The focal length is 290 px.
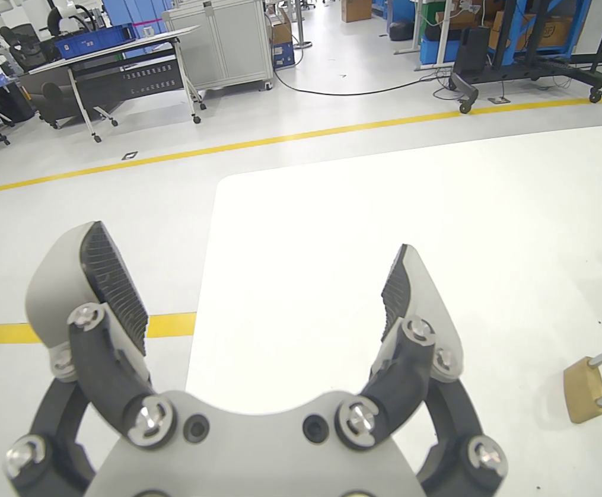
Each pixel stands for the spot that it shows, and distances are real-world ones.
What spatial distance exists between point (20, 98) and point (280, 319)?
565.8cm

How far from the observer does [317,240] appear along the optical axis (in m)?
0.39

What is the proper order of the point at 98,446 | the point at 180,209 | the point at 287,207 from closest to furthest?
the point at 287,207, the point at 98,446, the point at 180,209

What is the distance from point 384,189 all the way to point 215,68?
118.54 inches

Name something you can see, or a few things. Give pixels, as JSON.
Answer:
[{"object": "padlock", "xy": [594, 388]}]

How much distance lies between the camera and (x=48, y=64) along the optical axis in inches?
83.47

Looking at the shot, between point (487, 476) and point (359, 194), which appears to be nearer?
point (487, 476)

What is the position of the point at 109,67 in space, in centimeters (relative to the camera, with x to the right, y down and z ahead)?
(-178.7, -170.7, 230.0)

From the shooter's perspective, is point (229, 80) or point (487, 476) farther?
point (229, 80)

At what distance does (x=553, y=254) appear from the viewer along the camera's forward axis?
352 millimetres

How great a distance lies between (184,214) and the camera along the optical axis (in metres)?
1.59

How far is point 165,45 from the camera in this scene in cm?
243.9

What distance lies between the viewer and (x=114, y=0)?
14.112 ft

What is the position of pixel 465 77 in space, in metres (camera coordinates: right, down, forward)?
(1.220, -1.260, 2.133)

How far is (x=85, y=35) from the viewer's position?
196.4 centimetres

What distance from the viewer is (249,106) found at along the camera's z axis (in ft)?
8.49

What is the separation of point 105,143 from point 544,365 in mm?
3215

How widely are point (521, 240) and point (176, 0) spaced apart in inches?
131.48
